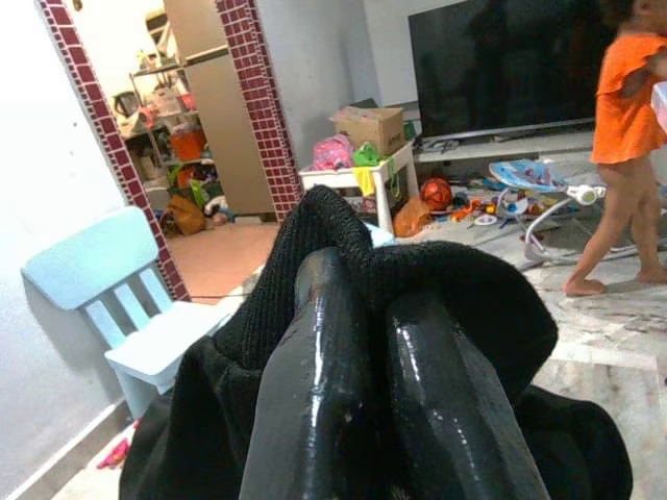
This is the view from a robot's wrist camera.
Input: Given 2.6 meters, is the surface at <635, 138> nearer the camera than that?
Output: yes
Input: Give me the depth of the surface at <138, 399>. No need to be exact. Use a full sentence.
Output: From the lens, the surface at <138, 399> is about 1.3 meters away.
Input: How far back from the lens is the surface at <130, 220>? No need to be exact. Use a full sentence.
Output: The z-distance from the camera to the surface at <130, 220> is 1.3 meters.
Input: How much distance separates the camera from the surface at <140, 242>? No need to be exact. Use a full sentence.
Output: In camera coordinates, the surface at <140, 242> has a depth of 1.3 meters.
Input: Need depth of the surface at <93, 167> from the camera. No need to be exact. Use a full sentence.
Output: Measured from the camera, the surface at <93, 167> is 1.3 meters away.
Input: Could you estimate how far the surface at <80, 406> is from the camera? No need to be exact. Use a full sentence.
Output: The surface at <80, 406> is at a depth of 1.2 meters.
